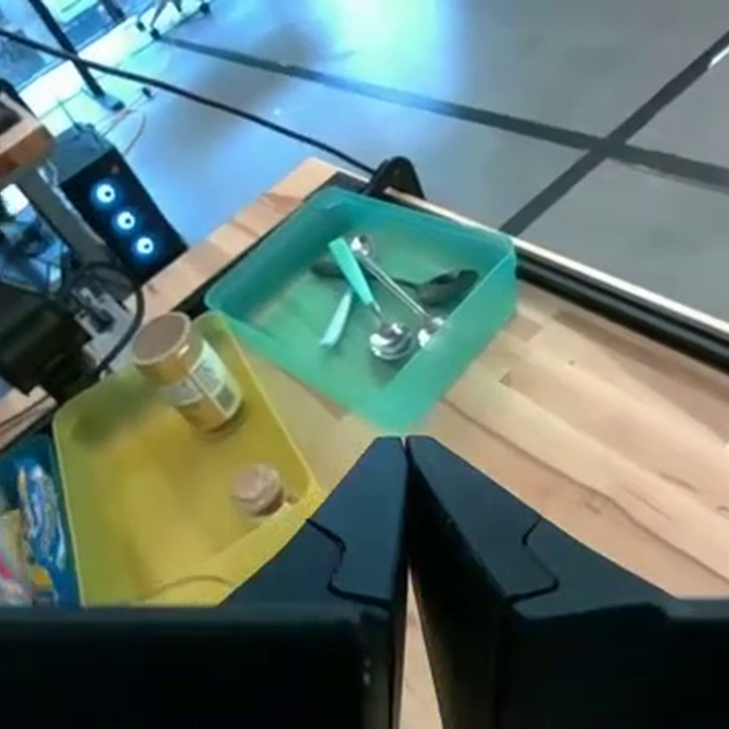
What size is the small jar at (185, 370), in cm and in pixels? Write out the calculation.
Physical size ≈ 11.2 cm
Opposite edges: (148, 324), (227, 424)
Size in pixels = √((227 − 148)² + (424 − 324)²) = 127 px
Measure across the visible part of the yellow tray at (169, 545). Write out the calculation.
Physical size ≈ 19.4 cm
Opposite edges: (72, 539), (278, 419)
Size in pixels = √((278 − 72)² + (539 − 419)²) = 238 px
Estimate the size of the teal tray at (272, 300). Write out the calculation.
Physical size ≈ 19.7 cm
Opposite edges: (311, 384), (416, 211)
Size in pixels = √((416 − 311)² + (384 − 211)²) = 202 px
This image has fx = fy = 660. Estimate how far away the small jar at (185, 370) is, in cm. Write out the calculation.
Distance from the camera = focal length × physical size ÷ size in pixels = 660 × 11.2 ÷ 127 = 58.2 cm
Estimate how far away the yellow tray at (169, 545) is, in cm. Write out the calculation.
Distance from the camera = focal length × physical size ÷ size in pixels = 660 × 19.4 ÷ 238 = 53.8 cm
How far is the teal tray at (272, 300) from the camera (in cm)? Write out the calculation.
Distance from the camera = focal length × physical size ÷ size in pixels = 660 × 19.7 ÷ 202 = 64.4 cm
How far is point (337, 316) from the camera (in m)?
0.639
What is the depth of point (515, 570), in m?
0.065
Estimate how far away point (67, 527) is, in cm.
50.7
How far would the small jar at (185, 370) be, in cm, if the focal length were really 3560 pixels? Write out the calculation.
Distance from the camera = focal length × physical size ÷ size in pixels = 3560 × 11.2 ÷ 127 = 314.0 cm
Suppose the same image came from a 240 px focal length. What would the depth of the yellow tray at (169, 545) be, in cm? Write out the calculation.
Distance from the camera = focal length × physical size ÷ size in pixels = 240 × 19.4 ÷ 238 = 19.6 cm
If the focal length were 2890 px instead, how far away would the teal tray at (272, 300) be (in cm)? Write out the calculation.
Distance from the camera = focal length × physical size ÷ size in pixels = 2890 × 19.7 ÷ 202 = 281.8 cm
